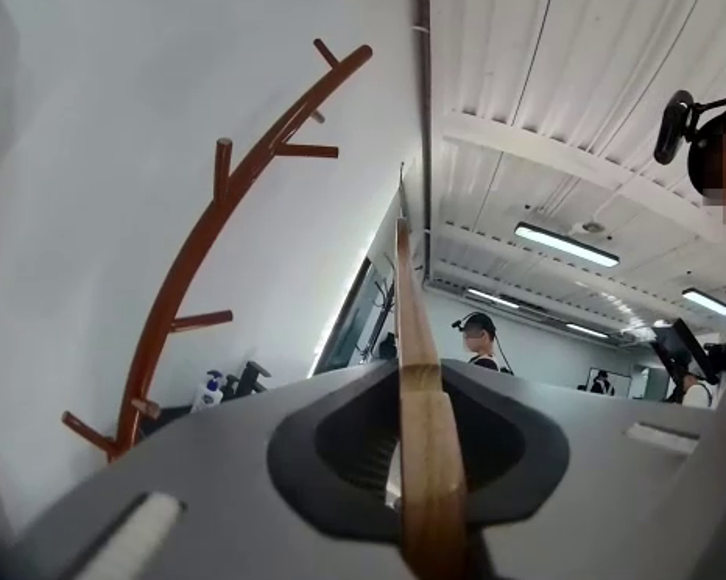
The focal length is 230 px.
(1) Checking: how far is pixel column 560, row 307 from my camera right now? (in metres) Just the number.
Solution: 3.660
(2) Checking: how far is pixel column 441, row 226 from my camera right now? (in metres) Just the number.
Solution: 3.149
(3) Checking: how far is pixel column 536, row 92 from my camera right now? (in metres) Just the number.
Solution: 0.889
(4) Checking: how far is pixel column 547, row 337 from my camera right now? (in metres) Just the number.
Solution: 4.188
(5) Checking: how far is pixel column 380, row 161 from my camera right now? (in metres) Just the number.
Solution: 1.268
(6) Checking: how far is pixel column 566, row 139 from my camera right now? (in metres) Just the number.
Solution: 1.050
